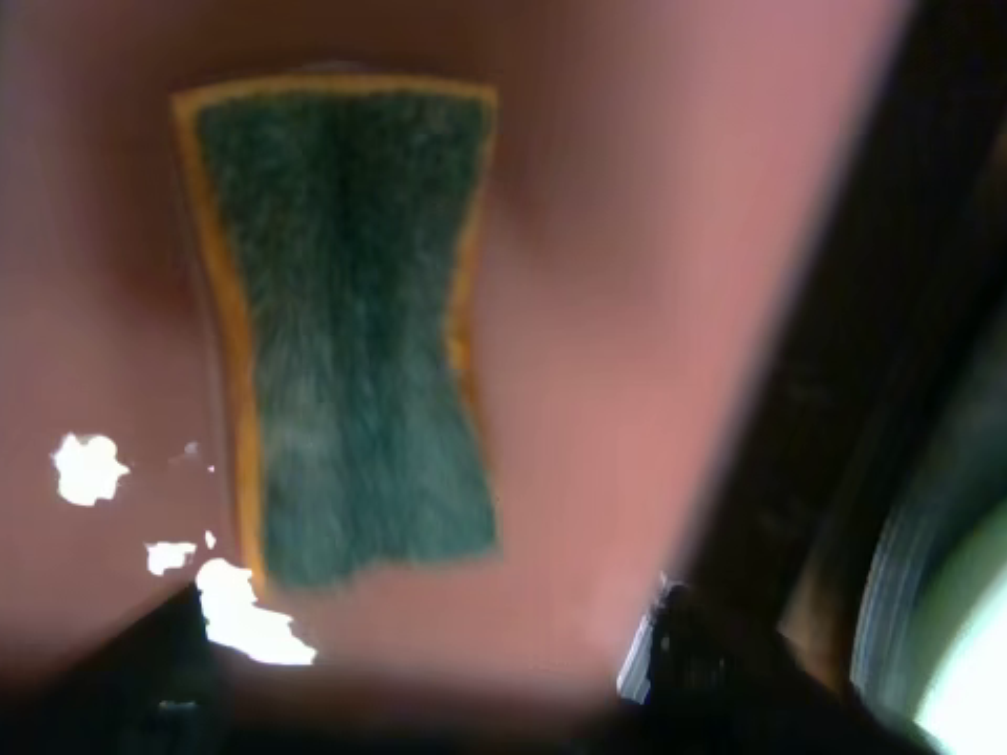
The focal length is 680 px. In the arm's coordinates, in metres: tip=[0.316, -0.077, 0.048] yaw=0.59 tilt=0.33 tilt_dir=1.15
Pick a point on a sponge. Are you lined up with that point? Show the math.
Sponge: pixel (336, 158)
Spot straight below the gripper: (394, 528)
Error right in the picture ≈ -0.008 m
Error up in the picture ≈ 0.062 m
Picture right, in the arm's axes = (cos(yaw), sin(yaw)) = (cos(0.59), sin(0.59)) = (0.831, 0.556)
Picture up, in the arm's axes = (-sin(yaw), cos(yaw)) = (-0.556, 0.831)
Move = error right * picture right + error up * picture up = -0.008 * (0.831, 0.556) + 0.062 * (-0.556, 0.831) = (-0.041, 0.047) m
Goal = tip + move = (0.316, -0.077) + (-0.041, 0.047) = (0.275, -0.030) m
Distance to move = sqrt((-0.041)^2 + 0.047^2) = 0.062 m
Lined up (within 0.02 m)? 0.062 >= 0.02, so no
